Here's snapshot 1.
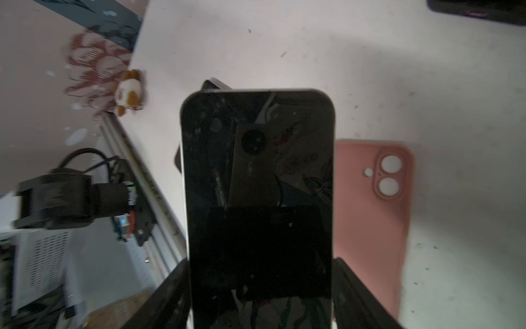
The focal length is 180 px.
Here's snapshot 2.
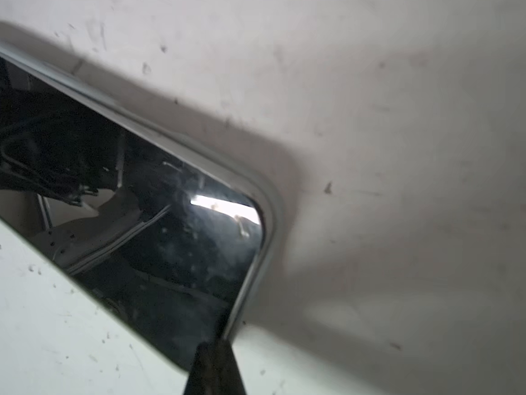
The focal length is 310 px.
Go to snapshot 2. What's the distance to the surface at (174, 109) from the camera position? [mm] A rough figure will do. 95 millimetres
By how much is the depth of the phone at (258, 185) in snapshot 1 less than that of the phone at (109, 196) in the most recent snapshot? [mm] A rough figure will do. 30 millimetres
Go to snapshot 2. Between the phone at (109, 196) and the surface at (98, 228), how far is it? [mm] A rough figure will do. 15 millimetres
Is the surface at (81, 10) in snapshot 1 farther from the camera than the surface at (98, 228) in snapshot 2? yes
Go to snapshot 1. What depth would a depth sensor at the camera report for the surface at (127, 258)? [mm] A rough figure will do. 393 millimetres
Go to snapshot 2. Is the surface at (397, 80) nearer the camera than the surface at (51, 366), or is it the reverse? the surface at (397, 80)
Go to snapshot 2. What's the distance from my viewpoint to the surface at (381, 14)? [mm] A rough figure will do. 76 millimetres
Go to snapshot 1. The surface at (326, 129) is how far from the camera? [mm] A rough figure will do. 74 millimetres
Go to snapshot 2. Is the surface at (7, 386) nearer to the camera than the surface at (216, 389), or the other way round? the surface at (216, 389)
